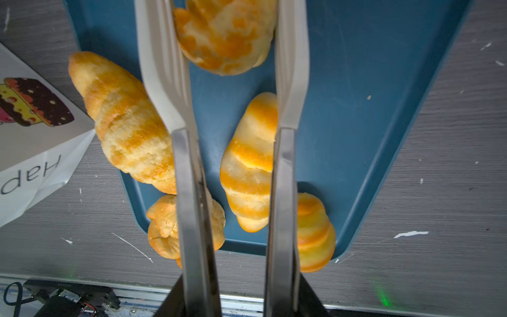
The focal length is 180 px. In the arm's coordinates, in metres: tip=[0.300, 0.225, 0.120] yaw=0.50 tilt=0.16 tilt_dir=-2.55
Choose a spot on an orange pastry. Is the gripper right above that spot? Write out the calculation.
Orange pastry: at (247, 160)
Where the gripper would land: (251, 189)
Offset right in the image ≈ -0.005 m
Offset up in the image ≈ 0.023 m
Image right, in the arm's axes = (cos(yaw), sin(yaw)) = (cos(0.50), sin(0.50)) = (0.878, 0.479)
Image up, in the arm's axes = (-sin(yaw), cos(yaw)) = (-0.479, 0.878)
Move = offset right × image right + offset up × image up = -0.005 × (0.878, 0.479) + 0.023 × (-0.479, 0.878) = (-0.015, 0.018) m
Target = tip + move = (0.300, 0.225) + (-0.015, 0.018) = (0.285, 0.243) m
Length of the move = √((-0.015)² + 0.018²) = 0.023 m
Lined up (within 0.02 m)? 0.023 ≥ 0.02, so no
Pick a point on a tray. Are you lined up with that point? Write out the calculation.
Tray: at (381, 44)
Where the gripper would land: (251, 189)
Offset right in the image ≈ 0.086 m
Offset up in the image ≈ 0.099 m
Image right, in the arm's axes = (cos(yaw), sin(yaw)) = (cos(0.50), sin(0.50)) = (0.878, 0.479)
Image up, in the arm's axes = (-sin(yaw), cos(yaw)) = (-0.479, 0.878)
Move = offset right × image right + offset up × image up = 0.086 × (0.878, 0.479) + 0.099 × (-0.479, 0.878) = (0.028, 0.128) m
Target = tip + move = (0.300, 0.225) + (0.028, 0.128) = (0.328, 0.353) m
Length of the move = √(0.028² + 0.128²) = 0.131 m
Lined up (within 0.02 m)? 0.131 ≥ 0.02, so no
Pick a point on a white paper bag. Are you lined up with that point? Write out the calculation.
White paper bag: at (46, 130)
Where the gripper would land: (251, 189)
Offset right in the image ≈ -0.177 m
Offset up in the image ≈ 0.040 m
Image right, in the arm's axes = (cos(yaw), sin(yaw)) = (cos(0.50), sin(0.50)) = (0.878, 0.479)
Image up, in the arm's axes = (-sin(yaw), cos(yaw)) = (-0.479, 0.878)
Move = offset right × image right + offset up × image up = -0.177 × (0.878, 0.479) + 0.040 × (-0.479, 0.878) = (-0.175, -0.050) m
Target = tip + move = (0.300, 0.225) + (-0.175, -0.050) = (0.125, 0.175) m
Length of the move = √((-0.175)² + (-0.050)²) = 0.182 m
Lined up (within 0.02 m)? 0.182 ≥ 0.02, so no
